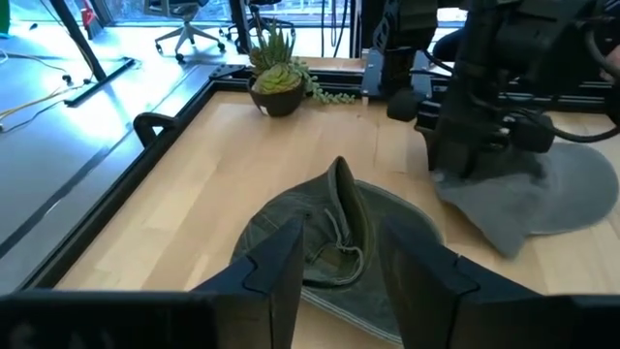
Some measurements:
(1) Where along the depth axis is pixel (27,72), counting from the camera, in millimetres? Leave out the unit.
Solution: 3066
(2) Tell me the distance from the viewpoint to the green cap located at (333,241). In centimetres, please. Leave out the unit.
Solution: 36.4
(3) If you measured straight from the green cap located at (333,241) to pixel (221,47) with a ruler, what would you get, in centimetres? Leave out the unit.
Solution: 345.7
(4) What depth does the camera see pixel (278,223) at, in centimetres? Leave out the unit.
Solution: 38.3
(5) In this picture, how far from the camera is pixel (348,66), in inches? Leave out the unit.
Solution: 27.7
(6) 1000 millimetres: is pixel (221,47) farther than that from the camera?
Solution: Yes.
